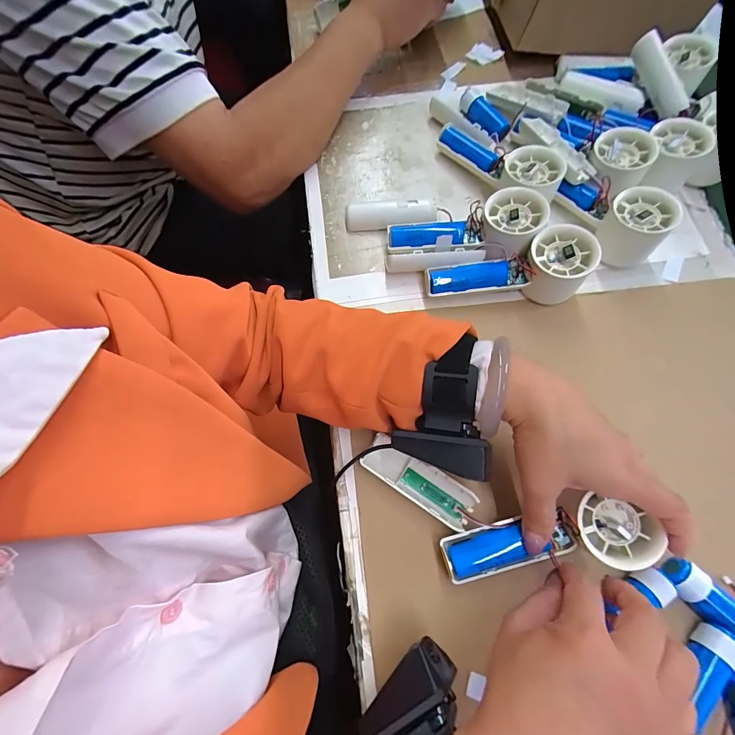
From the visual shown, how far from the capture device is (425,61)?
19.22 inches

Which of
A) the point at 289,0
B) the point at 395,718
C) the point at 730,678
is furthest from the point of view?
the point at 289,0

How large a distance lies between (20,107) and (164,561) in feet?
1.688

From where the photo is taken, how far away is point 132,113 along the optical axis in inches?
12.67

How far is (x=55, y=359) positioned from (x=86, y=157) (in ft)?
1.573

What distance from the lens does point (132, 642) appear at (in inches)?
7.18

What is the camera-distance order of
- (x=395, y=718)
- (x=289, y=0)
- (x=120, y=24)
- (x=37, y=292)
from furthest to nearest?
(x=289, y=0) → (x=120, y=24) → (x=395, y=718) → (x=37, y=292)

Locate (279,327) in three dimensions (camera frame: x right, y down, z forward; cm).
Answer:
(-6.7, -3.0, 27.4)

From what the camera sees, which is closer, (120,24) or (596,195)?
(120,24)

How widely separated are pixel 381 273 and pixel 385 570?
0.907 feet

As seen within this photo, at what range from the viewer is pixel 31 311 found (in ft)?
0.495

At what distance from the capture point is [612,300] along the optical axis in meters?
0.365

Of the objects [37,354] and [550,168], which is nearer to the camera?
[37,354]

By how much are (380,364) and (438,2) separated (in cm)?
46.2

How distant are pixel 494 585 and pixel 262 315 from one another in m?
0.277

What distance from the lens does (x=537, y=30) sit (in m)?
0.457

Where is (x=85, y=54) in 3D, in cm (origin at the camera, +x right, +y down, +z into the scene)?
(-23.0, -25.5, 29.2)

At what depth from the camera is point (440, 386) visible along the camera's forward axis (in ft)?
0.804

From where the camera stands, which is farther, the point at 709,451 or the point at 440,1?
the point at 440,1

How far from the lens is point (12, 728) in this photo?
120 mm

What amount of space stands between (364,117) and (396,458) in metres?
0.419

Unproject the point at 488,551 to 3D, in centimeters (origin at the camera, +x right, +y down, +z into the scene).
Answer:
(9.0, 13.8, 27.2)

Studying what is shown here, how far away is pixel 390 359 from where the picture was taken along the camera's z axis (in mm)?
254
